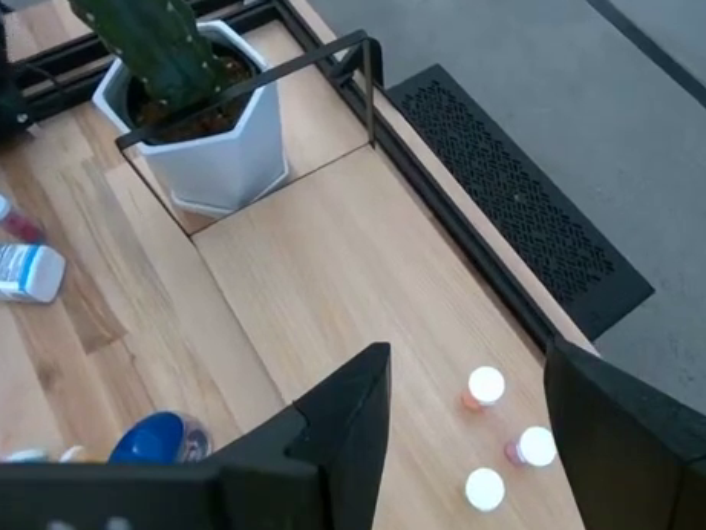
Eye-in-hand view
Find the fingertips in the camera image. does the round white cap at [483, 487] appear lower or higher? lower
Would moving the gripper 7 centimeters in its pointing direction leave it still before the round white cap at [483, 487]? yes
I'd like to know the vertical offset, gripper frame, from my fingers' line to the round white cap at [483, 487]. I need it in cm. down by 19.3 centimeters
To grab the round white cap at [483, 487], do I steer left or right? right
